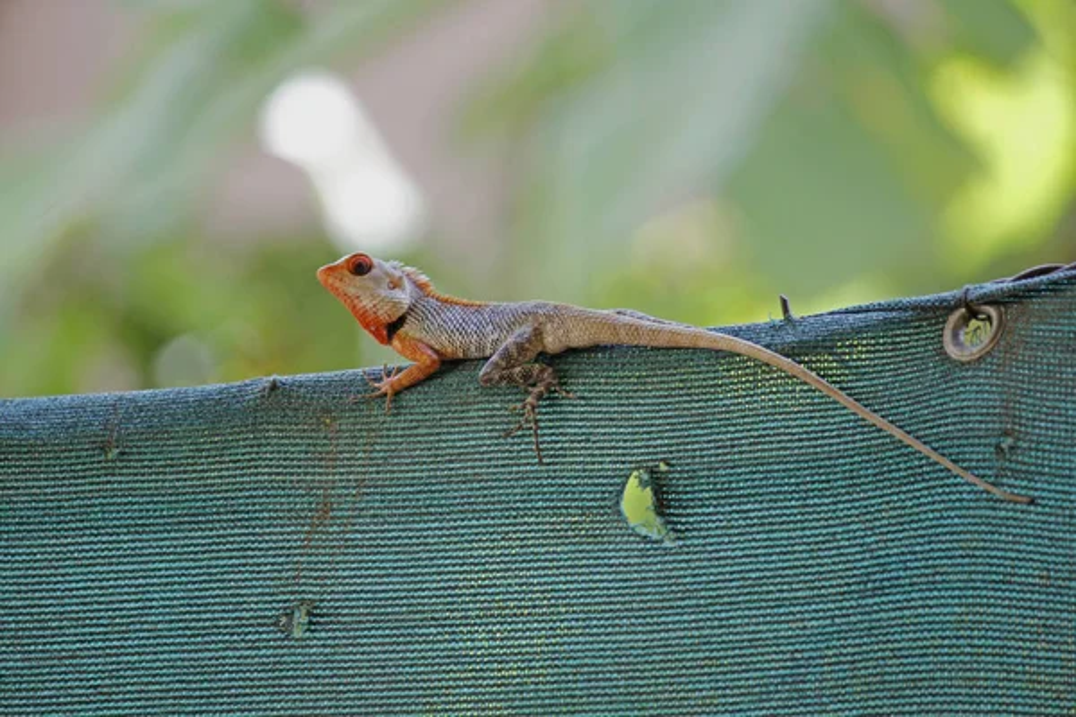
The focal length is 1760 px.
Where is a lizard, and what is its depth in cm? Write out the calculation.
Pixel: (538, 334)
Endpoints: (323, 285), (1028, 501)
Apparent size = √((1028 − 323)² + (501 − 285)²) = 737 px
True size ≈ 26.0 cm
Distance from the camera = focal length × true size ÷ apparent size = 1760 × 26.0 ÷ 737 = 62.1 cm
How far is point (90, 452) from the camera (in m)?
0.535
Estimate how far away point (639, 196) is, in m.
0.298
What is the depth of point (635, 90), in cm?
31.0
